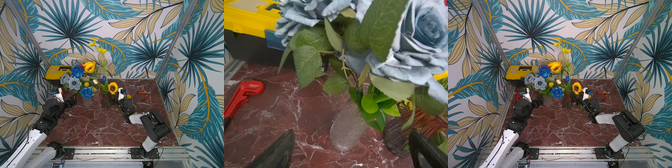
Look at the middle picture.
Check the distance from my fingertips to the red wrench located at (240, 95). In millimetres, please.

The straight-line distance between the gripper tips and the red wrench located at (240, 95) is 389 mm.

